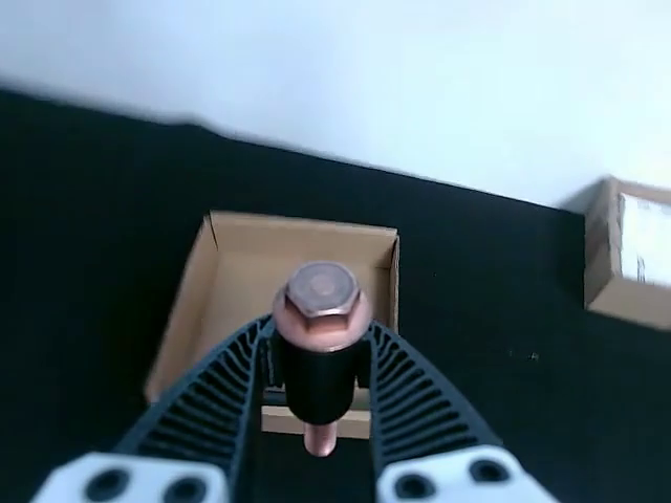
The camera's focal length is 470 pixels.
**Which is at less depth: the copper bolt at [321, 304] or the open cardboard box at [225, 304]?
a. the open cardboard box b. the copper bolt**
b

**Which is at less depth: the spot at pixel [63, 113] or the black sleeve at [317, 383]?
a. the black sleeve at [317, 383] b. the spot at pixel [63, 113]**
a

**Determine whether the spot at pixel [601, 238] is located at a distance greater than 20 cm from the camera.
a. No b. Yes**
b

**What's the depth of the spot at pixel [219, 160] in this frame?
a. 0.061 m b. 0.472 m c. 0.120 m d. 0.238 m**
b

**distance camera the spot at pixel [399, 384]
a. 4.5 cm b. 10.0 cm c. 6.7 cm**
b

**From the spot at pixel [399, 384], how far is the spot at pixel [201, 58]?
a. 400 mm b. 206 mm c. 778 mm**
a

